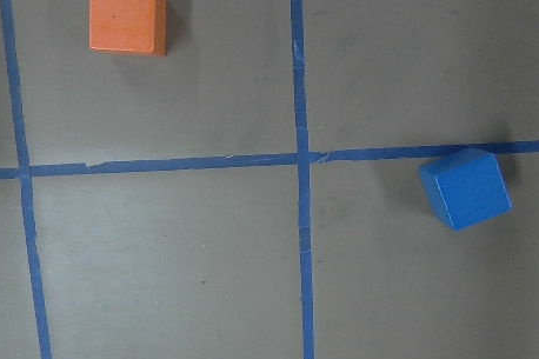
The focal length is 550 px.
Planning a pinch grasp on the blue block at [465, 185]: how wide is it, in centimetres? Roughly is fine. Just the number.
6
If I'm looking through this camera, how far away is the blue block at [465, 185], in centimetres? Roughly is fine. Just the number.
42
